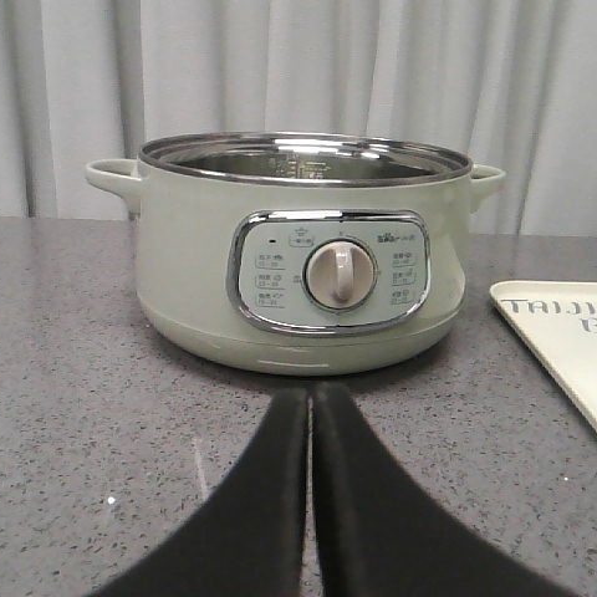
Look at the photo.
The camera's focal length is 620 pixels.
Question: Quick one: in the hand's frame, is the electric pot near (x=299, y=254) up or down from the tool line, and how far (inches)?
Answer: down 1.8

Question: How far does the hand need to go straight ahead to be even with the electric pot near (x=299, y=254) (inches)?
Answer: 8.8

